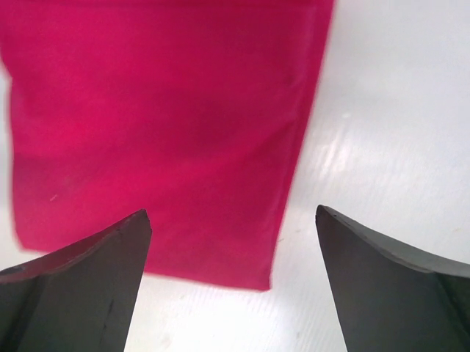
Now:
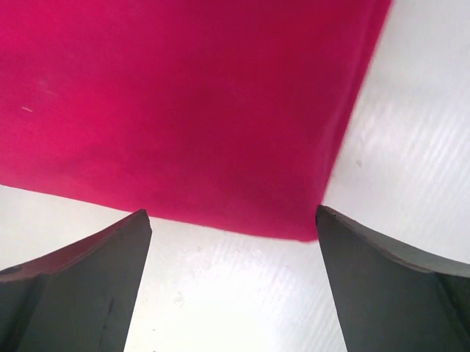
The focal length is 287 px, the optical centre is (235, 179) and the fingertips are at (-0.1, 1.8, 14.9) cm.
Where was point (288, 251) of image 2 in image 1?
[250, 297]
